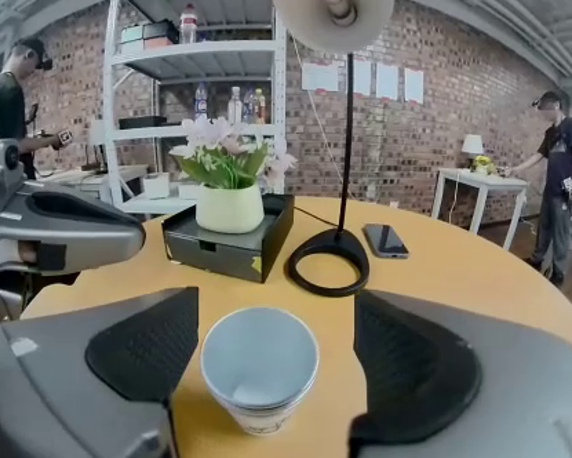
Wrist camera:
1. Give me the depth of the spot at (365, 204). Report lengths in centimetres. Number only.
72.2
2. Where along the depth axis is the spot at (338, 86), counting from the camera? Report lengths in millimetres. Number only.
1357
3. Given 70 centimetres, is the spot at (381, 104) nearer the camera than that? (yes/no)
No.
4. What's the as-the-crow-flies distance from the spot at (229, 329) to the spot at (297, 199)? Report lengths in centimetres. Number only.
64.9
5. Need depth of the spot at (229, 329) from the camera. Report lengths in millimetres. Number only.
145
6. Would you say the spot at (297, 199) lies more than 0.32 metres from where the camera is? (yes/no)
Yes.
